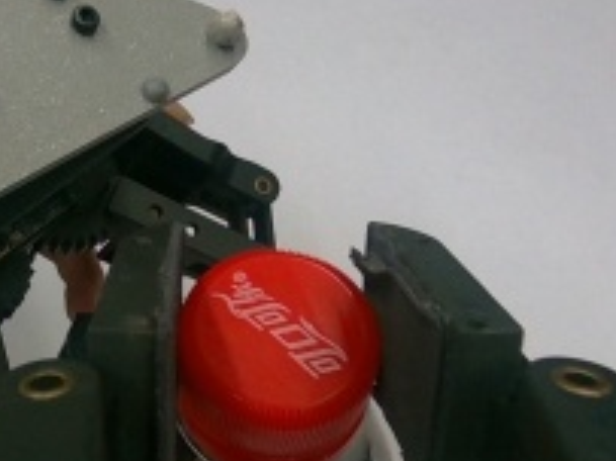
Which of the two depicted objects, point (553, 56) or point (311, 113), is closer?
point (311, 113)

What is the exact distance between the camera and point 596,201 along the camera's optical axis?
0.385m

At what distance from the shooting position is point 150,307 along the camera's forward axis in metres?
0.072

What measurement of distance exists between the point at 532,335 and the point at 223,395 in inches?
10.94

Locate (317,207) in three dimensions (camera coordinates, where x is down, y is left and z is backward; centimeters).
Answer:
(-1.2, -0.3, -36.5)

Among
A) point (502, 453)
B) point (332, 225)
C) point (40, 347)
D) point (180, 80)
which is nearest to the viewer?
point (502, 453)

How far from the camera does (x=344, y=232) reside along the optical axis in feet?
1.168

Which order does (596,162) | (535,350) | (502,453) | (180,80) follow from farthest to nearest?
(596,162) → (535,350) → (180,80) → (502,453)

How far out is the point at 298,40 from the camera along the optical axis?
0.448 metres

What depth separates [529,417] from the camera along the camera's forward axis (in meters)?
0.069

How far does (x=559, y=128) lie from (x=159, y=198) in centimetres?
32.0

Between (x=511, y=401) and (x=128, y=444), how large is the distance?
0.042m

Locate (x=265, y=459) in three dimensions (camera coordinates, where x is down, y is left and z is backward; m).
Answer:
(0.029, 0.006, -0.083)

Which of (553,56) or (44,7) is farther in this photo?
(553,56)

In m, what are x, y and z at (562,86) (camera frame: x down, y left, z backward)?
(-0.090, -0.157, -0.440)

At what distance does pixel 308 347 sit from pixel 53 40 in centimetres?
5.9

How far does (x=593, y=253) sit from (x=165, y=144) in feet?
0.895

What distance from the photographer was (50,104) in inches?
3.67

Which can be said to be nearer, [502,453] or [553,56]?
[502,453]

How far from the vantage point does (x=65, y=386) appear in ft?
0.208

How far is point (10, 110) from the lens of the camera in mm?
90

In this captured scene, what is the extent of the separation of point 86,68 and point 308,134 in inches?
11.93

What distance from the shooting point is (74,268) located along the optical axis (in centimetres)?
19.6
